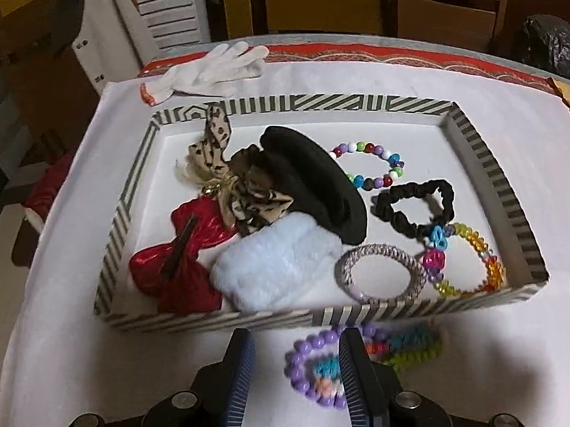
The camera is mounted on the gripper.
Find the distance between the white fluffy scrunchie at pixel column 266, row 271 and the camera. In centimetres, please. 20.5 centimetres
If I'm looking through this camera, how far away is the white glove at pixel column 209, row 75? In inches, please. 15.6 inches
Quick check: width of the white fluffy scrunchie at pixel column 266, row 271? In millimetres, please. 53 millimetres
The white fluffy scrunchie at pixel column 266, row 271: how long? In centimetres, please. 7.7 centimetres
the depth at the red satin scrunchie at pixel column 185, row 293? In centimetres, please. 21.9 centimetres
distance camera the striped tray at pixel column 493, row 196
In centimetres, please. 26.6 centimetres
